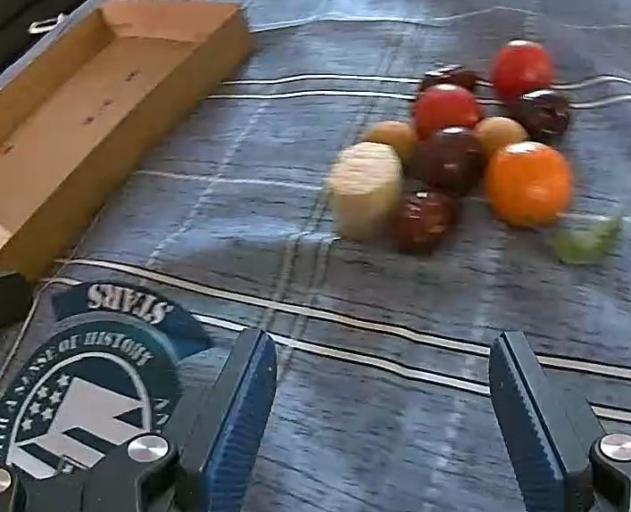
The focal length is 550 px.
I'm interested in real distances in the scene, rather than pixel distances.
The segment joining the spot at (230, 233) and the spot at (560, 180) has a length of 15.2 centimeters.
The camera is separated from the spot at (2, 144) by 42.0 centimeters.
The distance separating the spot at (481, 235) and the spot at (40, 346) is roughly 22.0 centimeters.
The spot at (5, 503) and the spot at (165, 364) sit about 16.2 centimeters from each other.
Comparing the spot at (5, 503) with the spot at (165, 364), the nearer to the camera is the spot at (5, 503).
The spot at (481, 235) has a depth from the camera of 21.7 centimeters.
